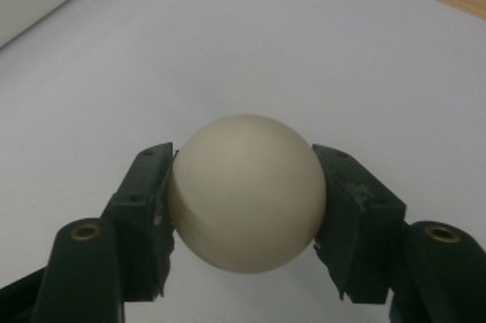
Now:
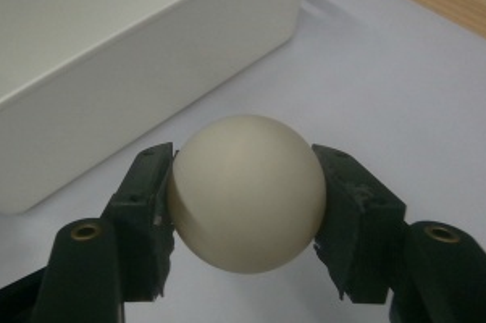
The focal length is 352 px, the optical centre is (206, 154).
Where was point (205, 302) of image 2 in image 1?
[42, 175]
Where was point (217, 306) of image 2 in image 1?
[52, 175]
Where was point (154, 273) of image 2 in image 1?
on the gripper
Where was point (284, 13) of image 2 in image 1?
out of view
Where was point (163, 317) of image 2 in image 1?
[5, 193]
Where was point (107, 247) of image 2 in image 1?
on the gripper
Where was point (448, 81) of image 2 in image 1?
out of view
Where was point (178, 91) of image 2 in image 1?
[8, 8]
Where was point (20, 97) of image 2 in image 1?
out of view
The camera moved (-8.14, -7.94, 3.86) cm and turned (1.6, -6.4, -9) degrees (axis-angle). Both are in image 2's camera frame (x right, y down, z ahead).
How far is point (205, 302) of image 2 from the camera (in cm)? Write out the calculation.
Same point in image 1: (42, 175)
Lens distortion: small
Without the rotation = (42, 175) rotated by (-1.6, 6.4, 9) degrees = (85, 162)
Shift in y = 162 - 302 = -140 px
Pixels from centre = 162 - 154 = 8 px
Depth = (focal length * move down - pixels from centre * move ahead) / shift = (352 * (-7.94) - 8 * 3.86) / (-140) = (-2794.88 - 30.88) / (-140) = -2825.76 / (-140) = 20.2 cm
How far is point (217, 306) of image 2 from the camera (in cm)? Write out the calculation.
Same point in image 1: (52, 175)
Lens distortion: small
Without the rotation = (52, 175) rotated by (-1.6, 6.4, 9) degrees = (95, 163)
Shift in y = 163 - 306 = -143 px
Pixels from centre = 163 - 154 = 9 px
Depth = (focal length * move down - pixels from centre * move ahead) / shift = (352 * (-7.94) - 9 * 3.86) / (-143) = (-2794.88 - 34.74) / (-143) = -2829.62 / (-143) = 19.8 cm
